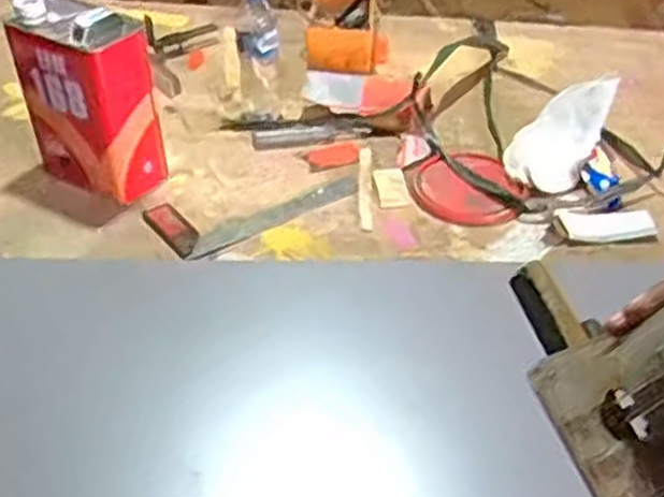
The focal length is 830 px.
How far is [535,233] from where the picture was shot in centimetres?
122.9

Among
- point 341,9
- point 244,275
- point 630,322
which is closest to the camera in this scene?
point 630,322

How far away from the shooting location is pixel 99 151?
125.0cm

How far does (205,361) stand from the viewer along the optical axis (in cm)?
123.2

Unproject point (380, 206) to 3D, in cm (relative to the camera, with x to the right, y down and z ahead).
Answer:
(7.6, -6.3, 128.3)

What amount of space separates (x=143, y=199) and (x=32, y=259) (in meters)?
0.180

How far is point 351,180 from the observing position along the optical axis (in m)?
1.340

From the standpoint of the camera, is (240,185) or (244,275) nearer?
(244,275)

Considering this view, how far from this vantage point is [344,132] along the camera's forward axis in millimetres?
1434

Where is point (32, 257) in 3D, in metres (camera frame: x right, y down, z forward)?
(-0.419, 0.015, 1.236)

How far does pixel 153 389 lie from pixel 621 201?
31.11 inches

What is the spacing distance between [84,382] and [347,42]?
0.812 m

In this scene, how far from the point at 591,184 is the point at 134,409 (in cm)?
78.9

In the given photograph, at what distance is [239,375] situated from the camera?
1.227 meters

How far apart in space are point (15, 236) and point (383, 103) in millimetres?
675

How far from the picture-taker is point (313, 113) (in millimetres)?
1512

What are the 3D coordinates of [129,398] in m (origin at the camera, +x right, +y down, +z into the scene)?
(-0.297, 0.224, 1.259)

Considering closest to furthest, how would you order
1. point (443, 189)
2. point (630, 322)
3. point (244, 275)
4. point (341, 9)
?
1. point (630, 322)
2. point (244, 275)
3. point (443, 189)
4. point (341, 9)

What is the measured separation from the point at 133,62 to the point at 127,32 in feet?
0.132

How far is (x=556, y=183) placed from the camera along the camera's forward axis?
4.374 feet

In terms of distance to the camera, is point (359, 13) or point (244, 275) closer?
point (244, 275)

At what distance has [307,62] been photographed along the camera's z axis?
66.00 inches

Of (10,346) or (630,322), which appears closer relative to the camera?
(630,322)
